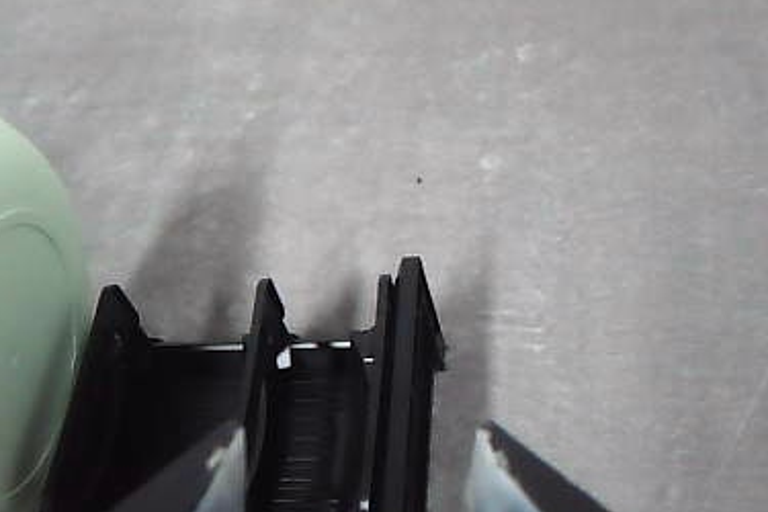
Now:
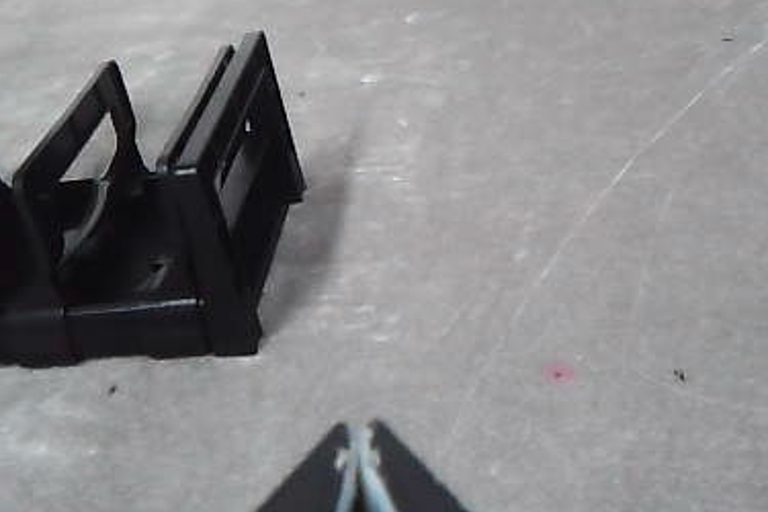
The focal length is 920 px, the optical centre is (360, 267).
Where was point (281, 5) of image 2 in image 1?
[371, 2]
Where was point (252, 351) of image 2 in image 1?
out of view
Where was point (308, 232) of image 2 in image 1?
[459, 424]
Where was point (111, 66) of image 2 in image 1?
[264, 285]
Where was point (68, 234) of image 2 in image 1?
hidden
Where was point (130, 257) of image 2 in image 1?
[295, 459]
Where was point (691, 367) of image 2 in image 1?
out of view
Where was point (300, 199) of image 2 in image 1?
[443, 368]
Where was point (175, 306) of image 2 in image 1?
out of view
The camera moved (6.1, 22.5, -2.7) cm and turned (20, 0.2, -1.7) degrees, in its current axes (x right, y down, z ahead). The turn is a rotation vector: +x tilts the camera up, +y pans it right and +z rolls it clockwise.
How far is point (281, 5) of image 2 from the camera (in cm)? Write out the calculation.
Match in image 1: (371, 2)
Lens distortion: small
With the camera's turn undone = (371, 2) rotated by (-20, -0.2, 1.7) degrees = (370, 331)
Parallax in y = 331 - 5 = 326 px
Pixels from centre = 331 - 267 = 64 px
Depth = (focal length * move down - pixels from centre * move ahead) / parallax = (920 * 22.5 - 64 * (-2.7)) / 326 = (20700 - (-172.8)) / 326 = 20872.8 / 326 = 64.0 cm
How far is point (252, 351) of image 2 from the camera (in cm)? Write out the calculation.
Match in image 1: out of view, so can't triangulate
Depth by eye ~ 33.5 cm
